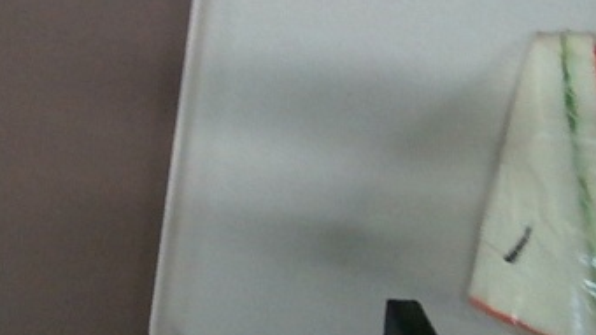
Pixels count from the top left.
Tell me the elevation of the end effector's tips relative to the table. 18.5 centimetres
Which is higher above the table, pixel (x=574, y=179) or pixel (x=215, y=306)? Pixel (x=574, y=179)
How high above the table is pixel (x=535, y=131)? 1.6 centimetres
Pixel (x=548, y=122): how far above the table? 1.7 centimetres
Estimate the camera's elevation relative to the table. 33.1 centimetres
